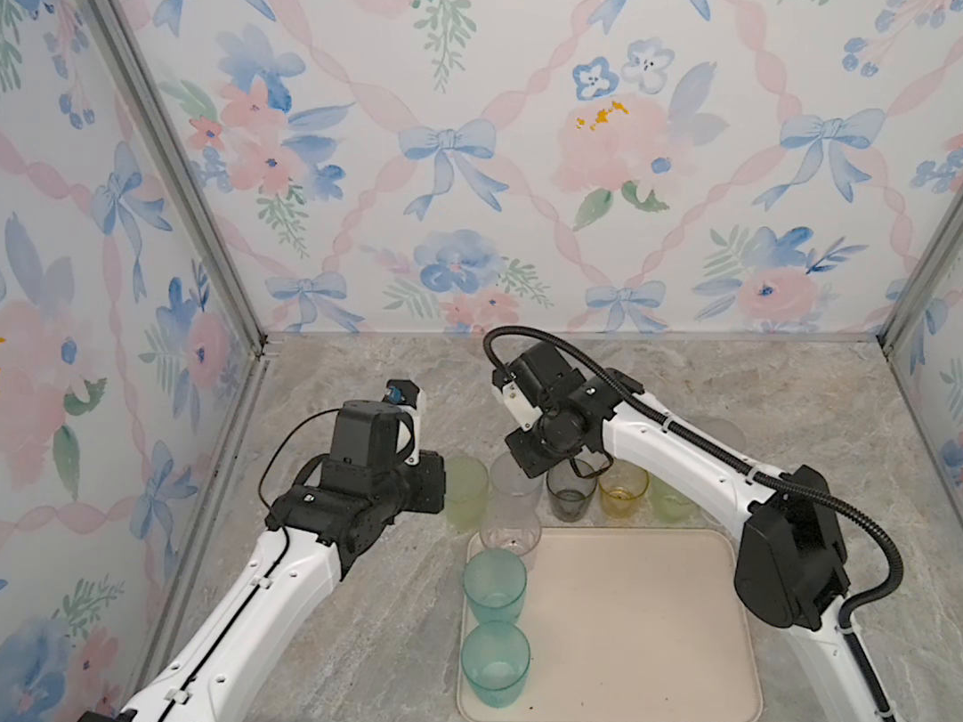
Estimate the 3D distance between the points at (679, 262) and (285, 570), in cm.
87.3
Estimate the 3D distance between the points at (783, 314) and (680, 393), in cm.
28.2
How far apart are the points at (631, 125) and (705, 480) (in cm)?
60.6
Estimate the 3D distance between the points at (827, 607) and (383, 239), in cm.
87.7
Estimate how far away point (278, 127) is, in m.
0.97
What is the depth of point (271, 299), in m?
1.22
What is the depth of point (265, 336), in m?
1.28
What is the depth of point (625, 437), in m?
0.67
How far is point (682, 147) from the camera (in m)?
1.00
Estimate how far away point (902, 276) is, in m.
1.19
